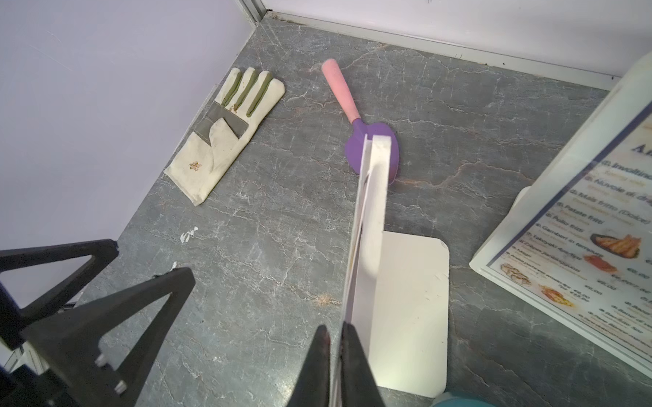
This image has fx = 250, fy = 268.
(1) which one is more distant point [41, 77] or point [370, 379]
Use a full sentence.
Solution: Of point [41, 77] and point [370, 379], the more distant from the viewpoint is point [41, 77].
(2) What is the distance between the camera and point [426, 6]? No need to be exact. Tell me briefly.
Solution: The camera sees point [426, 6] at a depth of 0.34 metres.
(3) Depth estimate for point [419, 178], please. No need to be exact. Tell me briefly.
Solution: Point [419, 178] lies at roughly 0.31 metres from the camera.
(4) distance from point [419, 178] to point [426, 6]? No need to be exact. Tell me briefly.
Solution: Point [419, 178] and point [426, 6] sit about 0.23 metres from each other.
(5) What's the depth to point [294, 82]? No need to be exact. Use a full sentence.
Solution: From where the picture was taken, point [294, 82] is about 0.44 metres away.
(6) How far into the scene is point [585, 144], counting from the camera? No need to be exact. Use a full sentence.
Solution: Relative to the camera, point [585, 144] sits at a depth of 0.11 metres.
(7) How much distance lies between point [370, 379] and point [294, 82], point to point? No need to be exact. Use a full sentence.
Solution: Point [294, 82] lies at a distance from point [370, 379] of about 0.45 metres.
